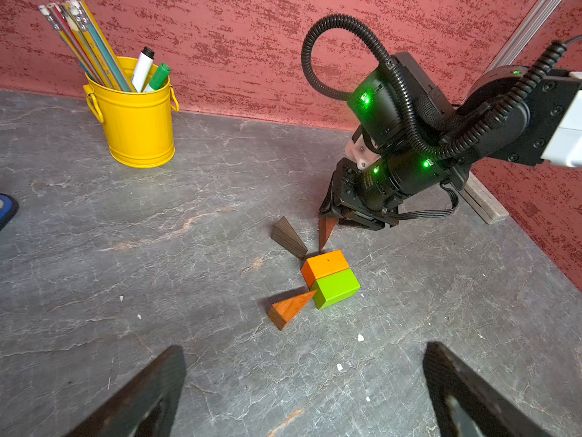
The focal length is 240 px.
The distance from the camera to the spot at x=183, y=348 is 268 millimetres.
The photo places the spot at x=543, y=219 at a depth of 609 millimetres.
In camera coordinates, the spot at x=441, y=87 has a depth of 691 millimetres.
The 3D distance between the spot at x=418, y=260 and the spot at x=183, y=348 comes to 396 millimetres.
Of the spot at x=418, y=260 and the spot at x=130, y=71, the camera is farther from the spot at x=418, y=260.
